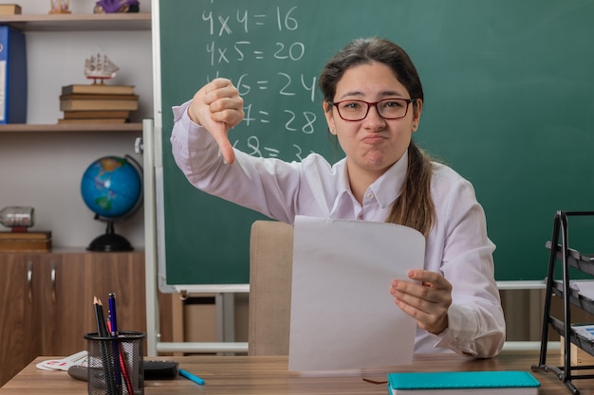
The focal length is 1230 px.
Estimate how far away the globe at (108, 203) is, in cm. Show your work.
Opposite edges: (111, 155), (111, 252)
Real size parallel to the image plane ≈ 27.0 cm
Size in the image = 252 - 155 = 97 px
Depth = focal length * real size / size in the image = 1230 * 27.0 / 97 = 342.4 cm
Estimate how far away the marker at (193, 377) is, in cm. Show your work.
Opposite edges: (178, 370), (205, 384)
Real size parallel to the image plane ≈ 4.5 cm
Size in the image = sqrt((205 - 178)^2 + (384 - 370)^2) = 30 px
Depth = focal length * real size / size in the image = 1230 * 4.5 / 30 = 184.5 cm
